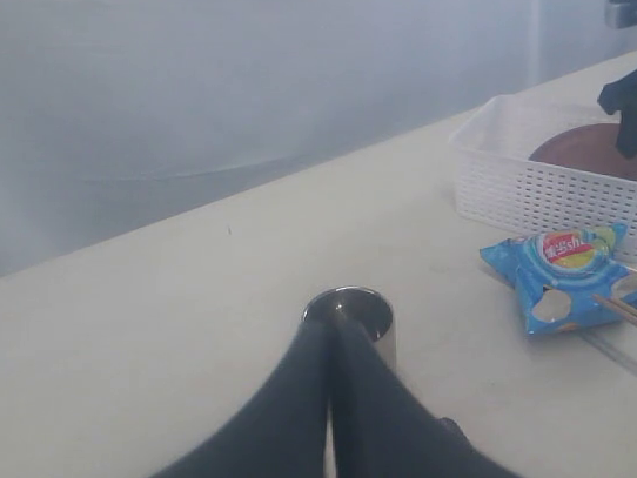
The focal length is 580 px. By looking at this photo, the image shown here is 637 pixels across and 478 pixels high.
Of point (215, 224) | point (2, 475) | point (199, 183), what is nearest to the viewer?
point (2, 475)

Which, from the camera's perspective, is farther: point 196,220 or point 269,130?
point 269,130

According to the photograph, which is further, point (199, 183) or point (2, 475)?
point (199, 183)

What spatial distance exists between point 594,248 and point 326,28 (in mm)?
539

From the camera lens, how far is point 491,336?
481 millimetres

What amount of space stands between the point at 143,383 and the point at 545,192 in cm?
39.3

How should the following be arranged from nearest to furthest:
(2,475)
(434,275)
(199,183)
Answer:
(2,475), (434,275), (199,183)

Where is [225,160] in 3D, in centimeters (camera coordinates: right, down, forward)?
(-14.1, -11.9, 87.2)

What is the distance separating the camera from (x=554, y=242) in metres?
0.480

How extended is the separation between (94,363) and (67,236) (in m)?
0.347

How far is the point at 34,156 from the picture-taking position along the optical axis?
0.742 meters

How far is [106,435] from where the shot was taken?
1.490 ft

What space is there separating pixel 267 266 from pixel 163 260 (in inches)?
4.69

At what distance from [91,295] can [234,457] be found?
58.0cm

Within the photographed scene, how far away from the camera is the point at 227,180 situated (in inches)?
35.00

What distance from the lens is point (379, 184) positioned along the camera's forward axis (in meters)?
0.715

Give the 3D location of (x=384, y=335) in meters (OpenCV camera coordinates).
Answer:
(0.046, 0.067, 0.402)

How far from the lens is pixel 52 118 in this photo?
0.731 meters

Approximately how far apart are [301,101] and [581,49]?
669 millimetres

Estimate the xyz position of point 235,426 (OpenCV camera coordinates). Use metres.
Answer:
(-0.011, 0.024, 0.076)

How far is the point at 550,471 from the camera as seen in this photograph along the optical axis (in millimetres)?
380

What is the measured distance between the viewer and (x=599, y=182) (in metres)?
0.493

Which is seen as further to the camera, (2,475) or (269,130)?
(269,130)
